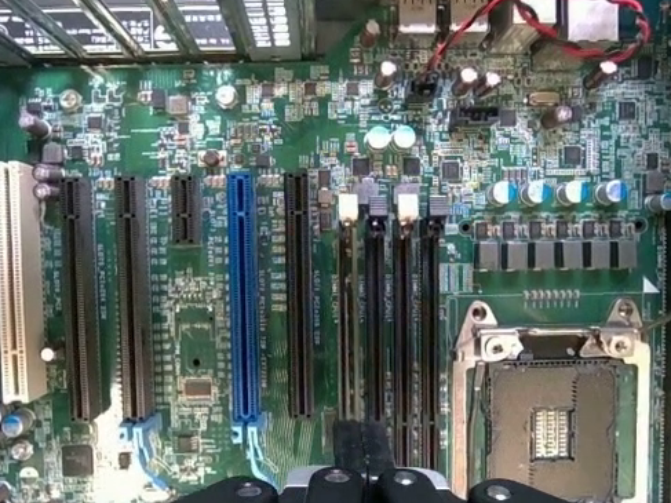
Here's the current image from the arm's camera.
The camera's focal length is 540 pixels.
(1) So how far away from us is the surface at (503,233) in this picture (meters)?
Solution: 0.209 meters
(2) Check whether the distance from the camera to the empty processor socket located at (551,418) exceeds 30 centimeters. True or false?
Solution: false
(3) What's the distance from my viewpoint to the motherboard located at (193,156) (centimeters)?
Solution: 20.6 centimeters
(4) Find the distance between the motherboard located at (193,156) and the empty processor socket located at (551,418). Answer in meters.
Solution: 0.170 meters
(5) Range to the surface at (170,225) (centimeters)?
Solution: 20.5 centimeters
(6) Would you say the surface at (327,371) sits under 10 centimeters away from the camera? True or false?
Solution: false
